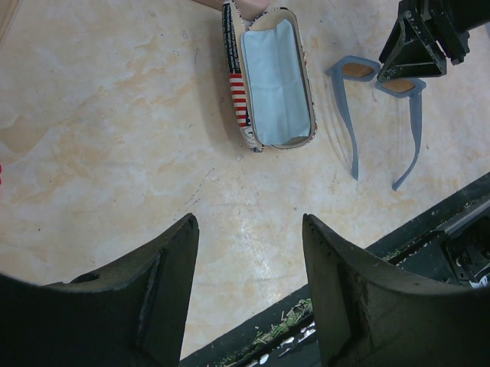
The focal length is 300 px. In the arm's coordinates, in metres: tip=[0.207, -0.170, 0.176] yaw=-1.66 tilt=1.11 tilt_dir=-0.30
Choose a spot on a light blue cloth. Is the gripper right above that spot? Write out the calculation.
Light blue cloth: at (278, 93)
Going straight down, the gripper lands at: (189, 233)
Offset right in the picture ≈ 0.091 m
Offset up in the picture ≈ 0.159 m
Picture right, in the arm's axes = (cos(yaw), sin(yaw)) = (cos(-1.66), sin(-1.66)) = (-0.089, -0.996)
Picture up, in the arm's axes = (-sin(yaw), cos(yaw)) = (0.996, -0.089)
Move = offset right × picture right + offset up × picture up = 0.091 × (-0.089, -0.996) + 0.159 × (0.996, -0.089) = (0.150, -0.105) m
New position = tip + move = (0.207, -0.170) + (0.150, -0.105) = (0.357, -0.275) m
Length of the move = √(0.150² + (-0.105)²) = 0.183 m
Lined up (within 0.02 m)? 0.183 ≥ 0.02, so no
